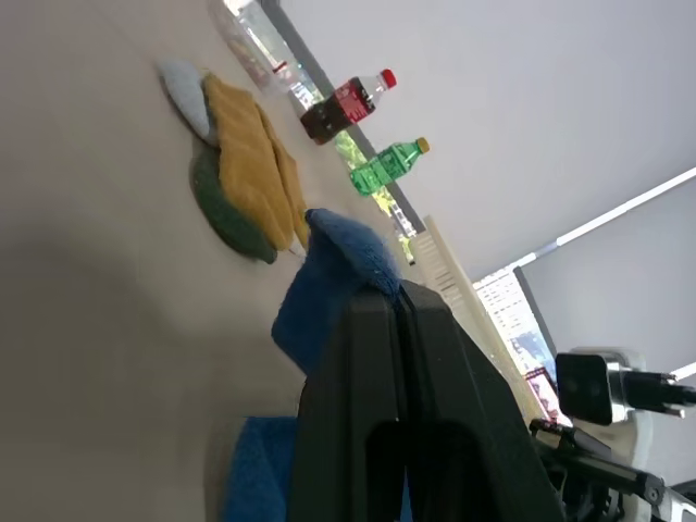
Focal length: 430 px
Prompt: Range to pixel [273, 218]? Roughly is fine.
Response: Roughly 27cm.

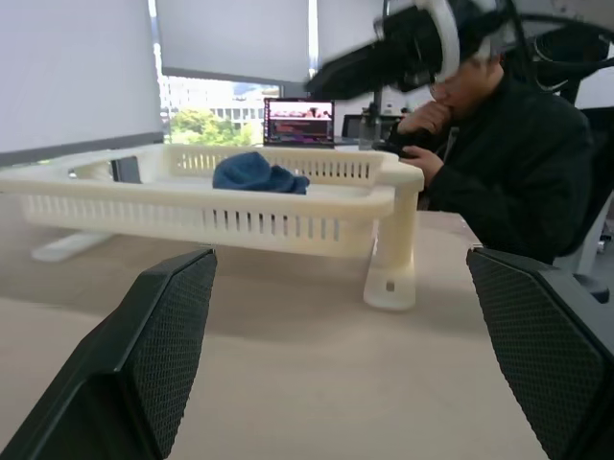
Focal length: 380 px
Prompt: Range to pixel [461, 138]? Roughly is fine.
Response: Roughly 94cm.

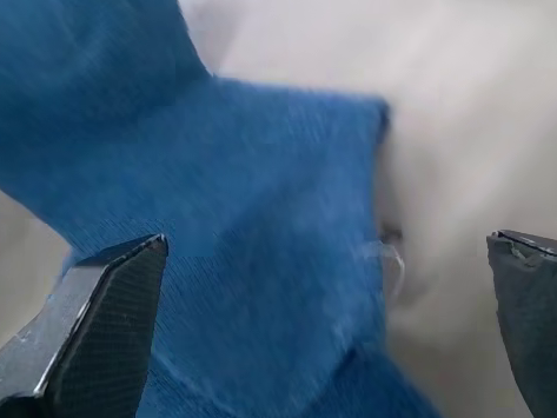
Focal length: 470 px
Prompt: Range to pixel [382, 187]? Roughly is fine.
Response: Roughly 13cm.

